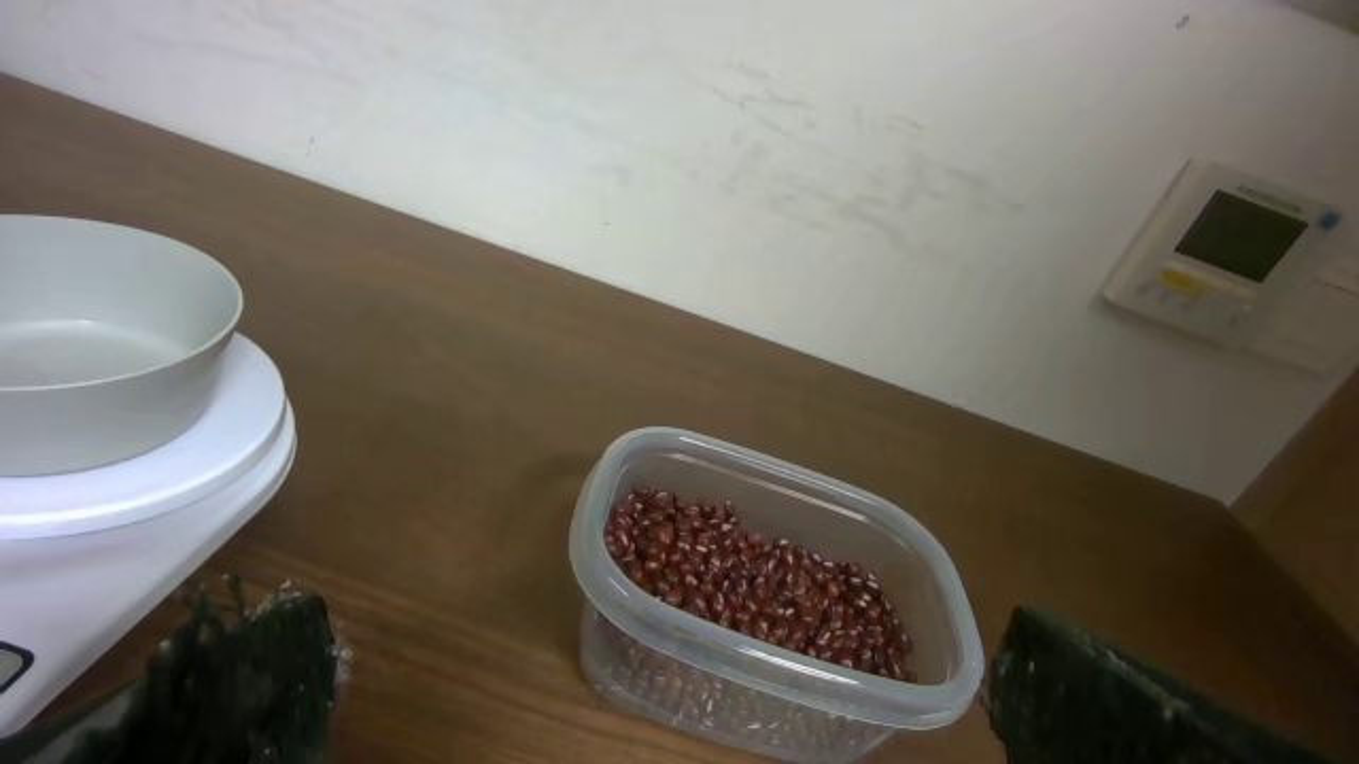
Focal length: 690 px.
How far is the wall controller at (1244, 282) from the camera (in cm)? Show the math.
Physical span ≈ 13.0 cm
Endpoints: (1221, 343), (1281, 187)
Span in pixels = √((1281 − 1221)² + (343 − 187)²) = 167 px
Depth = focal length × physical span ÷ span in pixels = 690 × 13.0 ÷ 167 = 53.7 cm
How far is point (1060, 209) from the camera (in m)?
0.556
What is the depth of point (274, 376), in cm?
30.9
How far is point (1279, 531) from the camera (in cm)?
61.7
